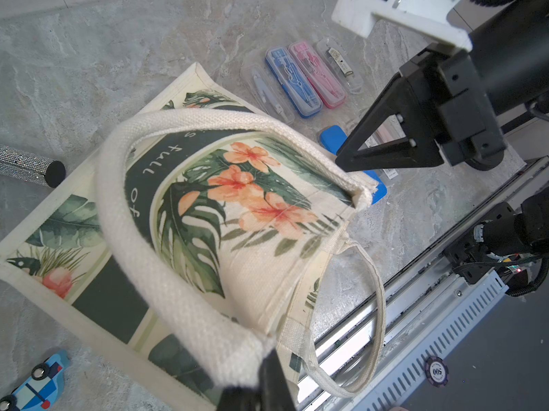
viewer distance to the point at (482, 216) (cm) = 50.1
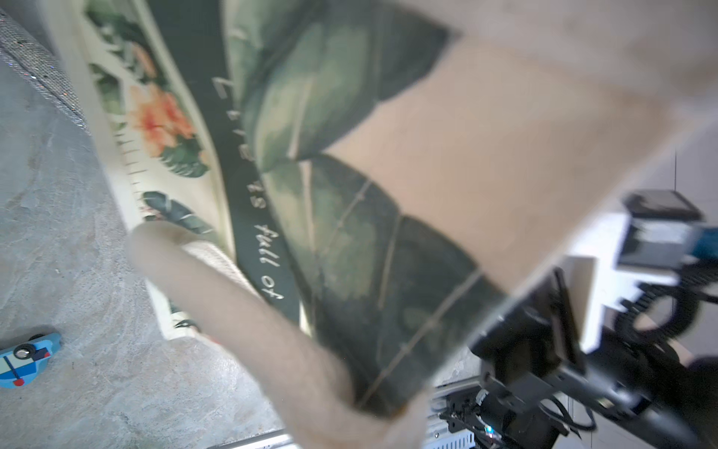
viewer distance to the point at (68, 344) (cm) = 29.6
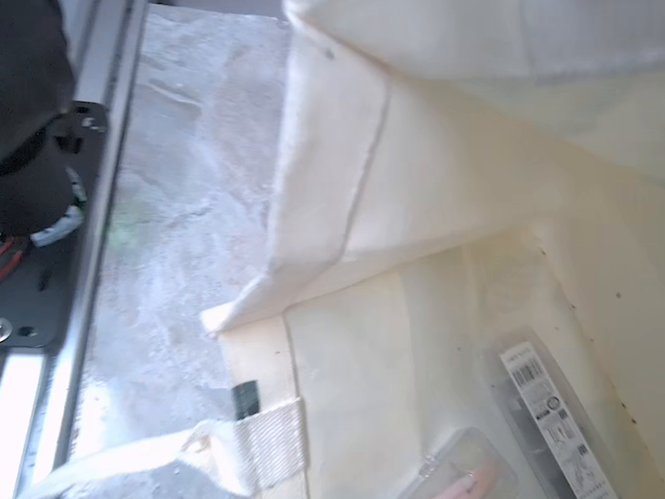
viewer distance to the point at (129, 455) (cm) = 24.1
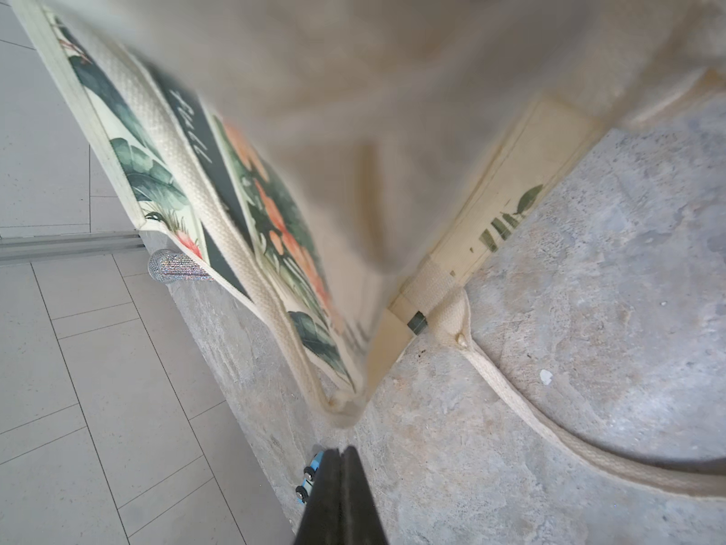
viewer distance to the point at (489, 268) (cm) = 20.6
